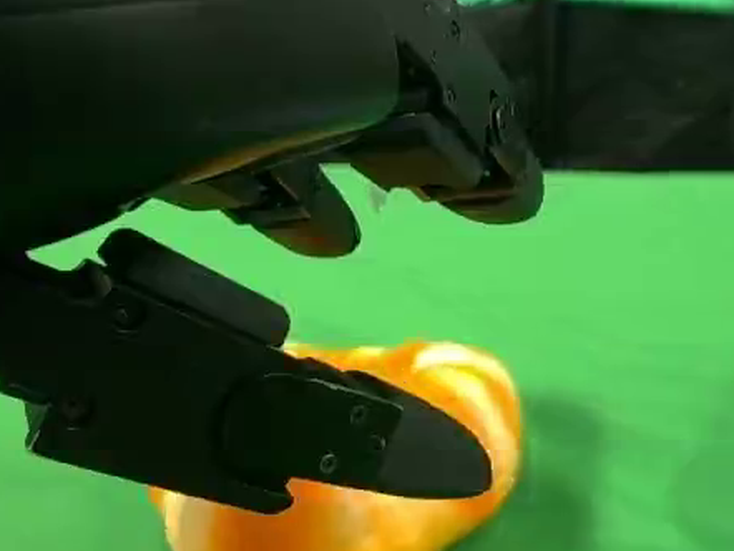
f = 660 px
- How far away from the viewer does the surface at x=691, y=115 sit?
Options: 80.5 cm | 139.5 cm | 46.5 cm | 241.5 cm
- 80.5 cm
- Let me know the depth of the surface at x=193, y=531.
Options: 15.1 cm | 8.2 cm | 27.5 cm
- 15.1 cm
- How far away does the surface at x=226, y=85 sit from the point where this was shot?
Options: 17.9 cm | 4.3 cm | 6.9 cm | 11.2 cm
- 6.9 cm
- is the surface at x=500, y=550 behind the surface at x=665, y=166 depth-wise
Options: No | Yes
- No
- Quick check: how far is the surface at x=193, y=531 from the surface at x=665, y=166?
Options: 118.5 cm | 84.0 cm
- 84.0 cm
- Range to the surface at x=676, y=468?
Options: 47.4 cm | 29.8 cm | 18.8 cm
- 18.8 cm
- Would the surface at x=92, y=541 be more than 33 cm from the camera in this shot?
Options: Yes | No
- No
